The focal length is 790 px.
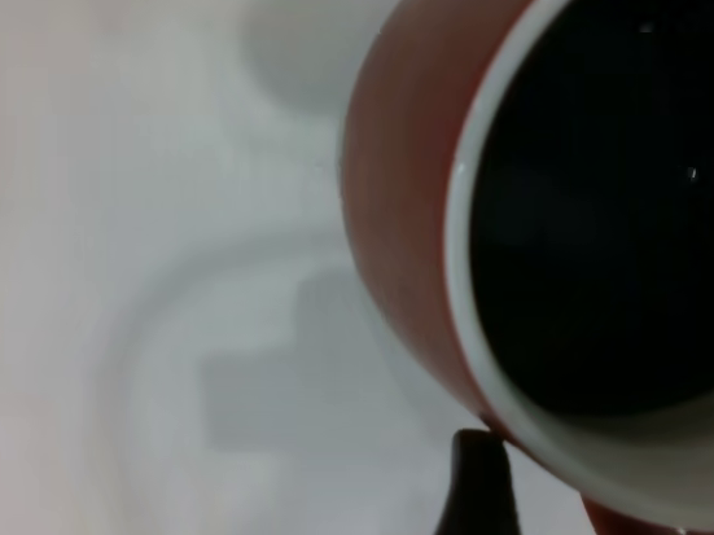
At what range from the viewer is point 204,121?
183 mm

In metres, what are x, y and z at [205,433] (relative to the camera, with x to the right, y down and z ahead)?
(-0.038, 0.041, 0.197)

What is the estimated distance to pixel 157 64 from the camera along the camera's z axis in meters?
0.18

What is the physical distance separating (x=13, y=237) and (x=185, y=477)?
0.233ft

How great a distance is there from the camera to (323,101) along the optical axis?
18.4cm

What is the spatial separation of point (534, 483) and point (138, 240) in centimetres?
11.9

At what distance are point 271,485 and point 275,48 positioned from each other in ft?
0.35

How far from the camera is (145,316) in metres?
0.19

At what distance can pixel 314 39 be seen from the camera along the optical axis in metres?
0.18

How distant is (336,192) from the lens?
0.19 metres

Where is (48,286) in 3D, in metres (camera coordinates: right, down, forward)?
(-0.072, 0.005, 0.187)

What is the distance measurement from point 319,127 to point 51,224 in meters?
0.07

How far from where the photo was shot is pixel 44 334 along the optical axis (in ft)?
0.62

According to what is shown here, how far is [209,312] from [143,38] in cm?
6.5

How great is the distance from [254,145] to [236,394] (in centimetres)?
6.1

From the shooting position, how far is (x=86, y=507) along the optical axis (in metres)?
0.20

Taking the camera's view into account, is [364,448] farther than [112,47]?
Yes

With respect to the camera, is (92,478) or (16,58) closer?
(16,58)

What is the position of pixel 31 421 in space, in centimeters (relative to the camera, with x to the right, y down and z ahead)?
(-7.8, 3.7, 19.2)

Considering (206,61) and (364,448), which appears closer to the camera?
(206,61)

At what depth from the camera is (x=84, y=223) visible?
18.5cm
